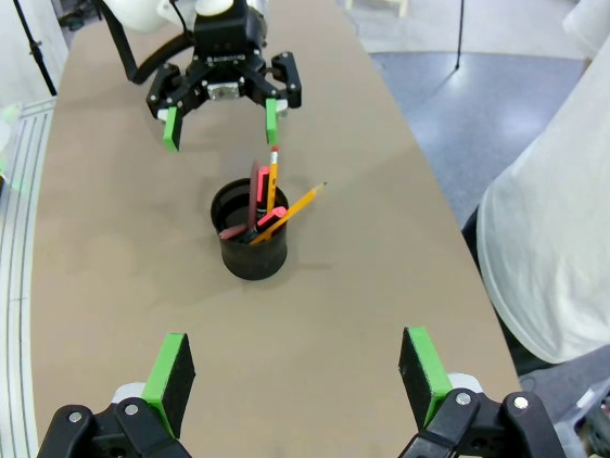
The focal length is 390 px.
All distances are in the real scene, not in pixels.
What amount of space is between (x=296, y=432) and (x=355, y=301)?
0.560 feet

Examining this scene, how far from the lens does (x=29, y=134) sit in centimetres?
74.6

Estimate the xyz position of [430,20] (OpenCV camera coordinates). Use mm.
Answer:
(916, -1501, 2479)

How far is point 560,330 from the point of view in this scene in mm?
516

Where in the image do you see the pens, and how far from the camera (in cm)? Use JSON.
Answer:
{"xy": [271, 215], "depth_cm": 39.9}

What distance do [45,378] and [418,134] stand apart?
188.3 cm

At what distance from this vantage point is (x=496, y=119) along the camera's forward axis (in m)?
2.01

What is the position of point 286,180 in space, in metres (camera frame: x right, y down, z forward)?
(-0.026, -0.068, 0.550)

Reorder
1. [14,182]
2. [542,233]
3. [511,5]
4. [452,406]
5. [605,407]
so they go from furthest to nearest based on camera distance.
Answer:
[511,5] → [605,407] → [14,182] → [542,233] → [452,406]

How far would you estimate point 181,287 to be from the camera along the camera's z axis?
465 millimetres

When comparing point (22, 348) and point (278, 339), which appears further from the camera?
point (22, 348)

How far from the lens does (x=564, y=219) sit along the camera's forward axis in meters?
0.46

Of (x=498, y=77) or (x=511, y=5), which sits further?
(x=511, y=5)

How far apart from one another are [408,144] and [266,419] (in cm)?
44.5

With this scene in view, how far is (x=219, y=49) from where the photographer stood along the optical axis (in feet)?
1.22

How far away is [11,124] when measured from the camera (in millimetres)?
742

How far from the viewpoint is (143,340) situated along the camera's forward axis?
16.88 inches

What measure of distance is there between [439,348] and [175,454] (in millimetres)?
427
